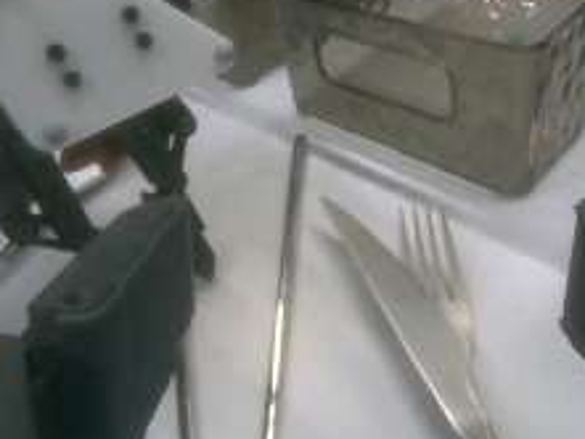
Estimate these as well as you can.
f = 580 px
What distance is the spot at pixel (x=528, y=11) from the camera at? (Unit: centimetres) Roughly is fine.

It's 38 cm away.

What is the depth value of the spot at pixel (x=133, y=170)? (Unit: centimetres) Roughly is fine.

Depth: 33 cm.

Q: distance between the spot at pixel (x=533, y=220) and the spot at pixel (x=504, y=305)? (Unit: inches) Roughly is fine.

Roughly 2 in.

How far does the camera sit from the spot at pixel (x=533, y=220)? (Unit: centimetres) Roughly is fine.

The depth is 25 cm.

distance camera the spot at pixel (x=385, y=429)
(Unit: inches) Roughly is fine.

Roughly 8 in from the viewpoint.

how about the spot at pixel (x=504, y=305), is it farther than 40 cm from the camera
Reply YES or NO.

NO

